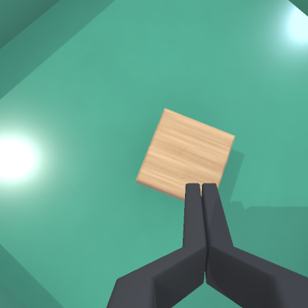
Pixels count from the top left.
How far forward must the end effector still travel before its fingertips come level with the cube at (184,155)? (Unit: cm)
Roughly 3.1 centimeters ahead of the tips.
